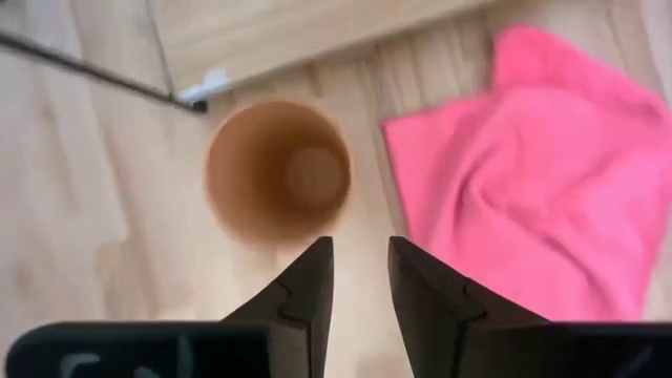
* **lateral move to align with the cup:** left 58 millimeters
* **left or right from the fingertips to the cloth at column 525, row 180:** right
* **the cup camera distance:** 299 millimeters
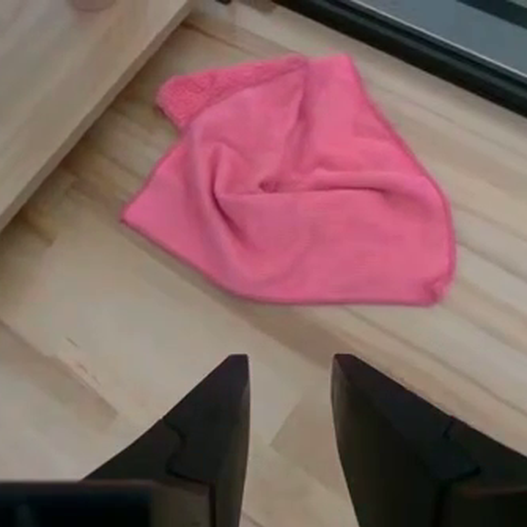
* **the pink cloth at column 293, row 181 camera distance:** 413 millimeters
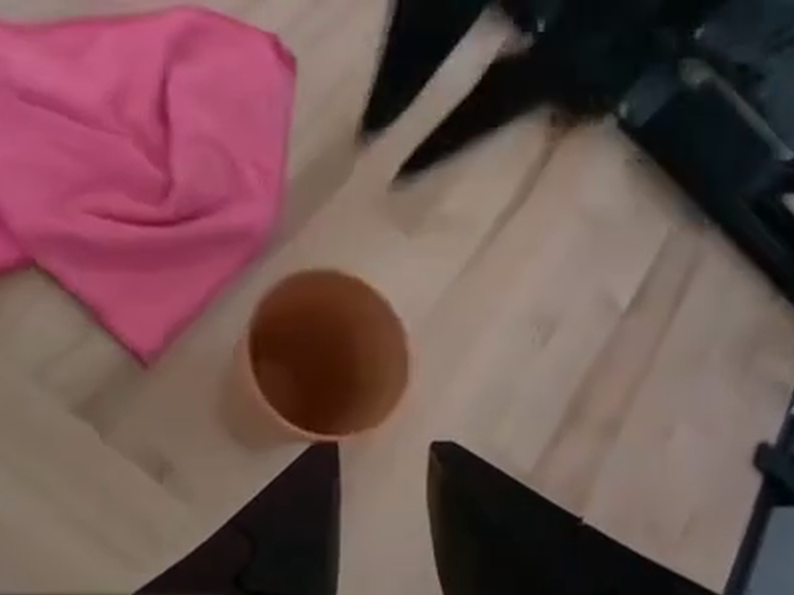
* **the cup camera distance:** 401 millimeters
